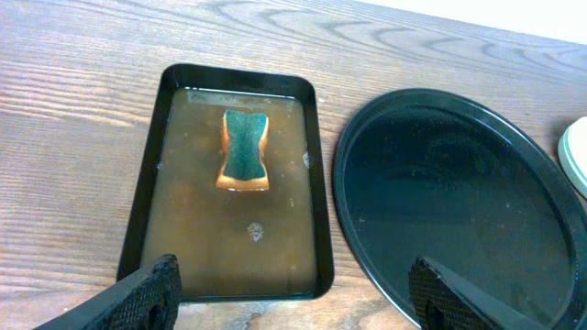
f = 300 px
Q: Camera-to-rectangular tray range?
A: 0.296 metres
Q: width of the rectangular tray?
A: 0.192 metres
